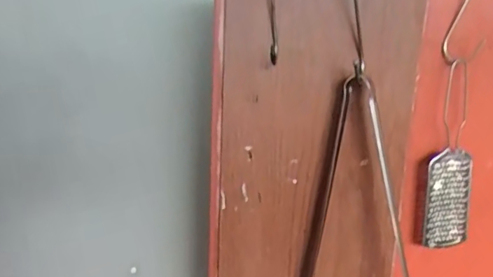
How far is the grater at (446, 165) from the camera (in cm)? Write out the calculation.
Opposite edges: (457, 60), (440, 247)
Physical size ≈ 20.5 cm
Size in pixels = √((457 - 440)² + (247 - 60)²) = 188 px
Focal length ≈ 500 px
Distance = focal length × physical size / size in pixels = 500 × 20.5 / 188 = 54.5 cm
